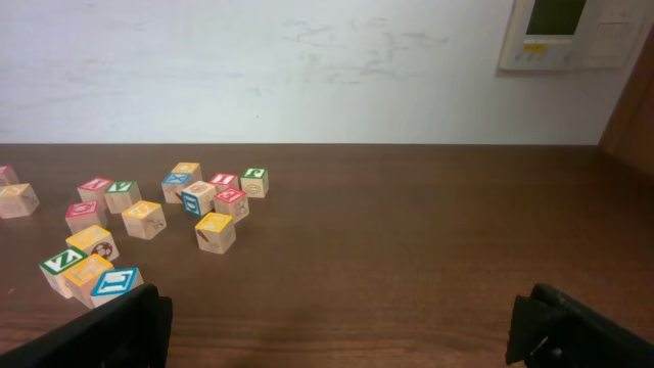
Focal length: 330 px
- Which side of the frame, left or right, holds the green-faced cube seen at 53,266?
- left
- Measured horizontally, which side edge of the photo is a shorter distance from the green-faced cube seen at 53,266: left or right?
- left
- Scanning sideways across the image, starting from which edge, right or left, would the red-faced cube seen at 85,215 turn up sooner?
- left
